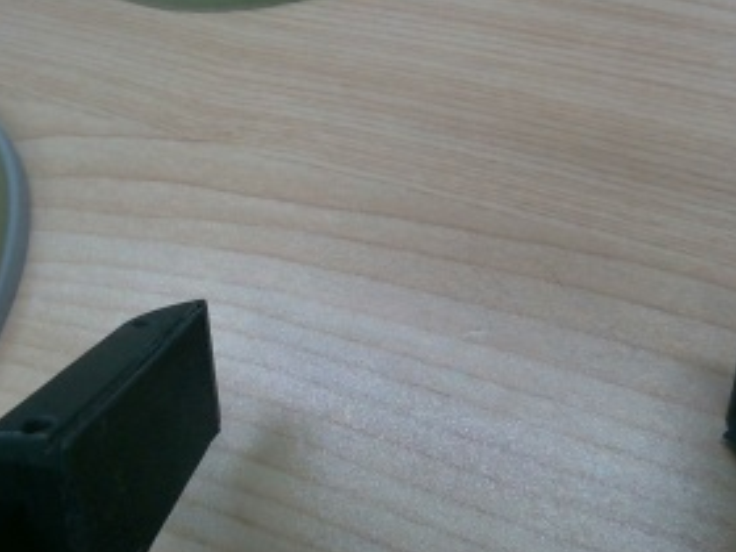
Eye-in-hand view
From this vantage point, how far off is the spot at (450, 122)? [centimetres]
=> About 13.8 cm.
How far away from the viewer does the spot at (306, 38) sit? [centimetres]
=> About 16.3 cm.
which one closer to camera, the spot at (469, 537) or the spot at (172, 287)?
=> The spot at (469, 537).
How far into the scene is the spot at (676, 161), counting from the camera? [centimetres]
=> About 12.1 cm.
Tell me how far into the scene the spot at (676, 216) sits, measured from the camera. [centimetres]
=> About 11.4 cm.
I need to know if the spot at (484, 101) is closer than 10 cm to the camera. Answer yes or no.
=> No.
